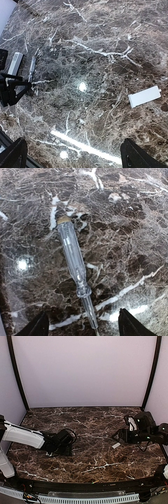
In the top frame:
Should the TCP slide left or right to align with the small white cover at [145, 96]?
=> Right
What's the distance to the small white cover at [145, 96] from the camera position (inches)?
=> 8.5 inches
